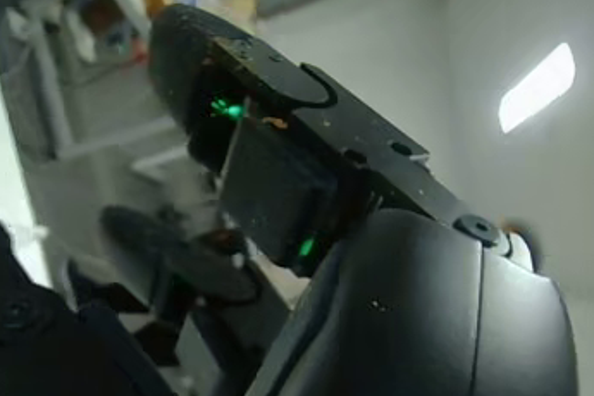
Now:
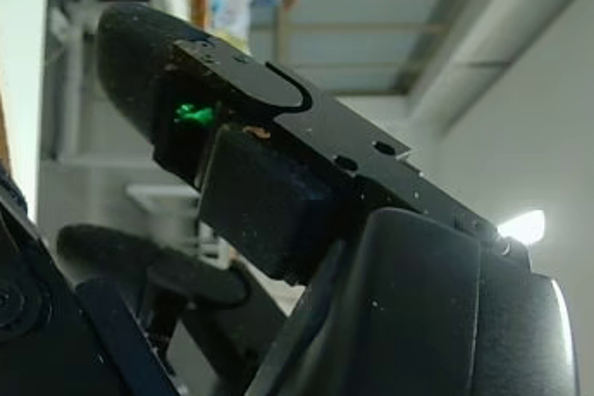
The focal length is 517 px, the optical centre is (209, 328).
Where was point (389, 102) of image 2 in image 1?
out of view
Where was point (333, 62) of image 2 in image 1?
out of view
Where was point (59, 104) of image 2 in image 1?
[44, 102]
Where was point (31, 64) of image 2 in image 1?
out of view
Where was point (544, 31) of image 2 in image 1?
out of view
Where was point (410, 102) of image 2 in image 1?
out of view
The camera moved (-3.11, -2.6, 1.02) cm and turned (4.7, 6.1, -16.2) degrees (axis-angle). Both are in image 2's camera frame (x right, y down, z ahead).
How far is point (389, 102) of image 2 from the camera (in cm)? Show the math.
Match in image 1: out of view, so can't triangulate
Estimated depth ≈ 410.5 cm
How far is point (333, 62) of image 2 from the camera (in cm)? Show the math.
Match in image 1: out of view, so can't triangulate
Estimated depth ≈ 379.6 cm
